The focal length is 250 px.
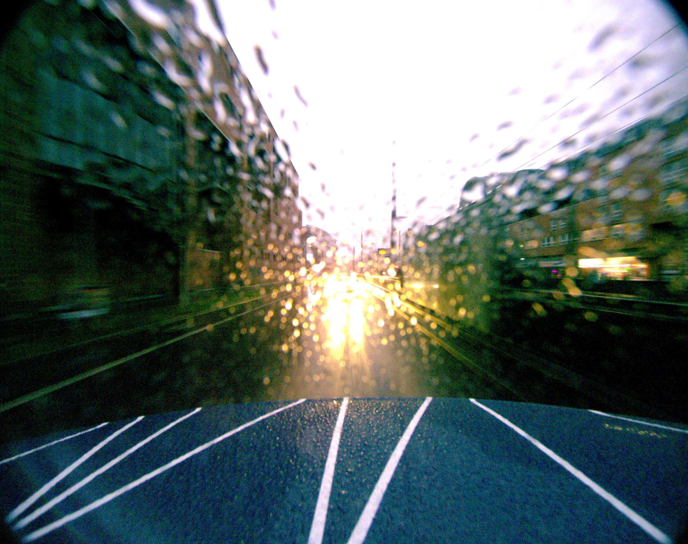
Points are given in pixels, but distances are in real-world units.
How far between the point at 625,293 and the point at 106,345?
2159 centimetres

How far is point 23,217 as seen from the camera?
315 inches

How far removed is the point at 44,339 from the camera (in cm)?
637

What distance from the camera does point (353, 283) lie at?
18.0m

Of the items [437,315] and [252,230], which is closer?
[437,315]

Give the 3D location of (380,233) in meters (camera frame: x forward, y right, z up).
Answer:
(18.81, 2.81, 2.93)

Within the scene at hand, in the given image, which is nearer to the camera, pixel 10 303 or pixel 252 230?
pixel 10 303

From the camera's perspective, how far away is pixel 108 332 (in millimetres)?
7210

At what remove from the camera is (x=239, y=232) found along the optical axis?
24114 mm

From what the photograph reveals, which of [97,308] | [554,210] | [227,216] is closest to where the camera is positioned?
[554,210]

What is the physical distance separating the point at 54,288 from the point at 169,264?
20.0ft

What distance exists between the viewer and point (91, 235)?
1100 cm

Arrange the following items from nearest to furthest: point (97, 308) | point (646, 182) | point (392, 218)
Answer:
1. point (97, 308)
2. point (392, 218)
3. point (646, 182)

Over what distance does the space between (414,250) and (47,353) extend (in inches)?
415

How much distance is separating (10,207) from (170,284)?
27.8ft

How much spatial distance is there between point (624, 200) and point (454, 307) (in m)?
41.3

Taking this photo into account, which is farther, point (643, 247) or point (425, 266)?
point (643, 247)

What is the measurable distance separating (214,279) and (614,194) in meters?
50.7

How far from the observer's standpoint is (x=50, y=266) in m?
9.51

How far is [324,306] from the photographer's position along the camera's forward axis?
484 inches

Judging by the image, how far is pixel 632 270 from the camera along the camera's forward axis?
29.9 metres

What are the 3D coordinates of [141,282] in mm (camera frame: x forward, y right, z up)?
(13557, -11052, -604)

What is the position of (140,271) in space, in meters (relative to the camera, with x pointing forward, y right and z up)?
(13.49, -11.02, 0.05)
